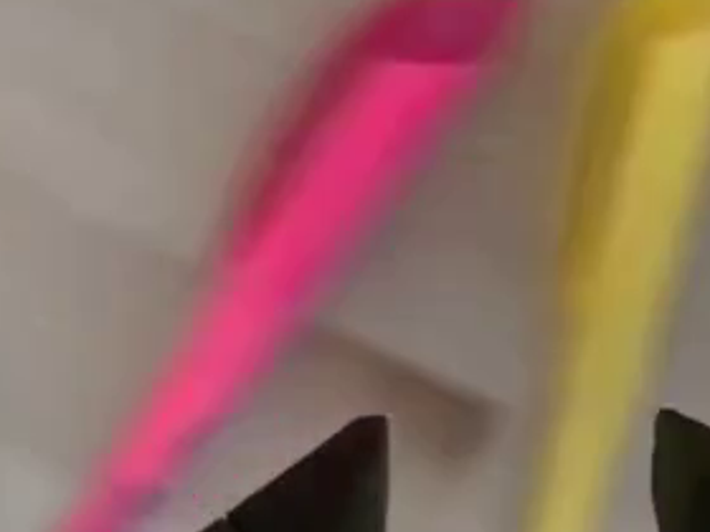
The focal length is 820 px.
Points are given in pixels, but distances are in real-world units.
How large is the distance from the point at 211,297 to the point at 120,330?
0.59 inches

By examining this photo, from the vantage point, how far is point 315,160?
10.6cm

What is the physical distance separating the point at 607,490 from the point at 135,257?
0.080 metres

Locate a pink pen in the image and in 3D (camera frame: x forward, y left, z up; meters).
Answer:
(290, 249), at (0.111, 0.008, 0.002)

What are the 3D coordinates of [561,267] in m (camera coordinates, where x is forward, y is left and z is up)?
(0.112, -0.029, 0.000)

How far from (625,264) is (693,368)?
0.075 ft

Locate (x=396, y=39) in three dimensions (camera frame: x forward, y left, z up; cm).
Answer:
(10.1, -0.5, 2.7)

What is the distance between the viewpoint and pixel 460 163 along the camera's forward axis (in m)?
0.108

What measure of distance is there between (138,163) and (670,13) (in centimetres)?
7.0

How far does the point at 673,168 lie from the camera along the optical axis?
101mm

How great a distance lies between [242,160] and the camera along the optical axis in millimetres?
112

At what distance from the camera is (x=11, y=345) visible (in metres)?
0.127

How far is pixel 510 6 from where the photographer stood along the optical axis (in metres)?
0.099

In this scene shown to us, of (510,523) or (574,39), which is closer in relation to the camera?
(574,39)

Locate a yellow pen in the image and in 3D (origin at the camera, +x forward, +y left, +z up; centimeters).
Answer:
(625,249), at (10.6, -3.6, 0.2)

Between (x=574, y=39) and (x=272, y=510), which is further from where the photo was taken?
(x=574, y=39)

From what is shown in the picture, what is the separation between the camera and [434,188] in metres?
0.110

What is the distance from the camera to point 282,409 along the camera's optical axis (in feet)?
0.415

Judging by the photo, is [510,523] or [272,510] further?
[510,523]
